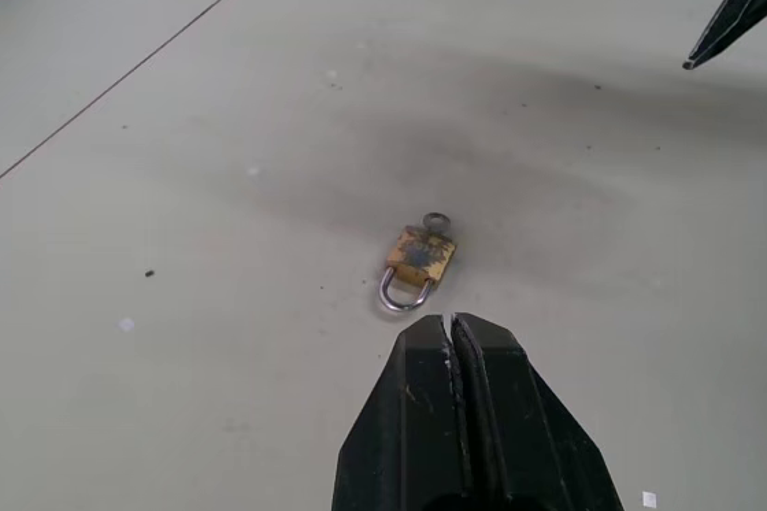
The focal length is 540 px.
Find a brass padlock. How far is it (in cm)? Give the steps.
Position in the image: (419, 258)
Edge pixels: (394, 248), (442, 277)
Span in the image = √((442 − 394)² + (277 − 248)²) = 56 px
True span ≈ 2.3 cm
Depth = focal length × true span ÷ span in the image = 540 × 2.3 ÷ 56 = 22.2 cm
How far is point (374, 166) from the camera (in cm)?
25.5
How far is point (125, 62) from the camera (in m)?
0.29
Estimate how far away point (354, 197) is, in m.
0.24
